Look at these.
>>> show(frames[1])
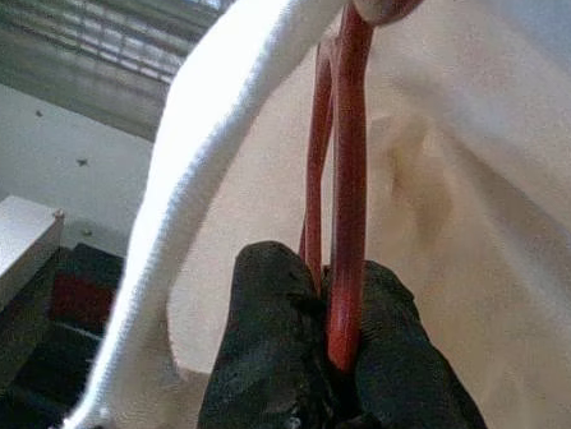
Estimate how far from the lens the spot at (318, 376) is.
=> About 6.1 cm.
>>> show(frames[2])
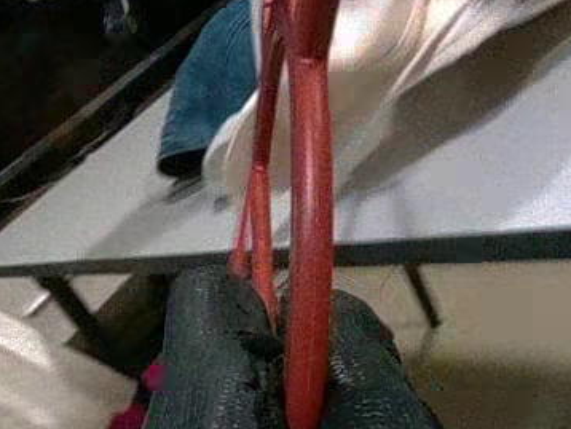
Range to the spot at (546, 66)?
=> About 33.6 cm.
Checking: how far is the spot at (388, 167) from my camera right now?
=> About 33.8 cm.
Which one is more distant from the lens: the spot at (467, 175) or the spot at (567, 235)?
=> The spot at (467, 175).
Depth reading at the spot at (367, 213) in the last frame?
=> About 31.2 cm.
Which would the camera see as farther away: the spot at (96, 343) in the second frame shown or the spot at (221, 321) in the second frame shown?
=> The spot at (96, 343) in the second frame shown.
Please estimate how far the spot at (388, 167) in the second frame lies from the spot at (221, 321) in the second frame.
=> About 27.3 cm.
